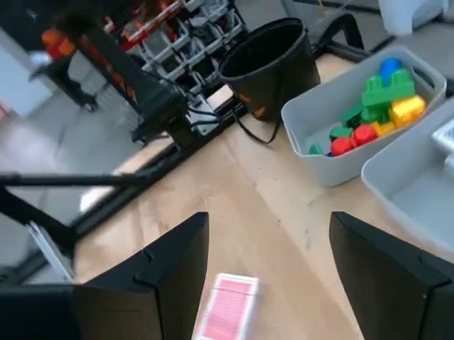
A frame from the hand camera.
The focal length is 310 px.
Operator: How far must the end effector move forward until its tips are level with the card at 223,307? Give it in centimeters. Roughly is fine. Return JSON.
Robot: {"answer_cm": 21}
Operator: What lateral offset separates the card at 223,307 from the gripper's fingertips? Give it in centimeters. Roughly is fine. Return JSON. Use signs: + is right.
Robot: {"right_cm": -3}
